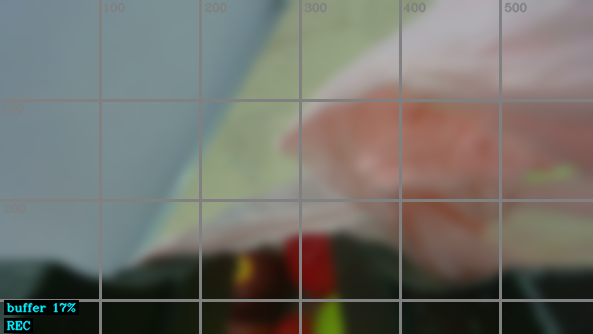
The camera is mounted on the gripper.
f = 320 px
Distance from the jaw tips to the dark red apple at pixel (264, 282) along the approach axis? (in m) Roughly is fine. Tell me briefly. Approx. 0.03m.
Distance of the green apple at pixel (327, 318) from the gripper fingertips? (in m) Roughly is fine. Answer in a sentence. The gap is 0.13m.
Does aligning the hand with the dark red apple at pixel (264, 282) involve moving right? nope
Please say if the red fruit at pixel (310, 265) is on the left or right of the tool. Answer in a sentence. I'd say right.
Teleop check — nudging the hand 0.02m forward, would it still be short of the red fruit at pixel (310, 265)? yep
